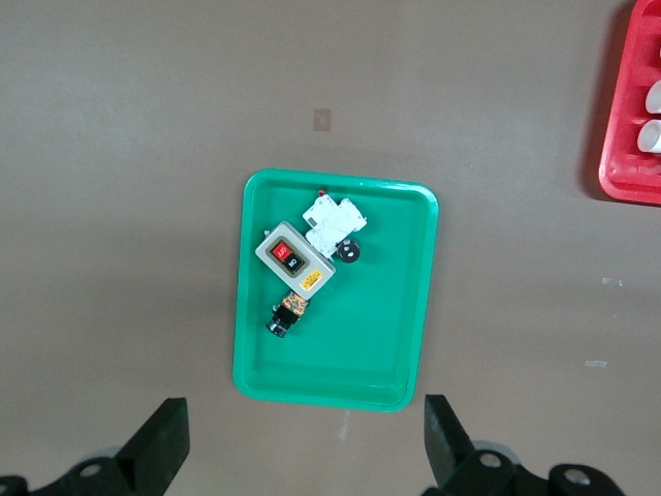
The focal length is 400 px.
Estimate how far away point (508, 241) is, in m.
0.568
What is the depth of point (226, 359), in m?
0.606
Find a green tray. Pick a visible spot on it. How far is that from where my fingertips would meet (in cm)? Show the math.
Where the fingertips would meet: at (308, 403), depth ≈ 16.4 cm
Green tray: at (349, 355), depth ≈ 59.8 cm
Forward = object depth - fingertip depth = 59.8 - 16.4 = 43.4 cm
Right of the fingertips ≈ 3.4 cm
Down from the fingertips ≈ 9.2 cm
Total distance = √(forward² + right² + down²) = √(43.4² + 3.4² + 9.2²) = 44.5 cm
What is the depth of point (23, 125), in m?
0.557
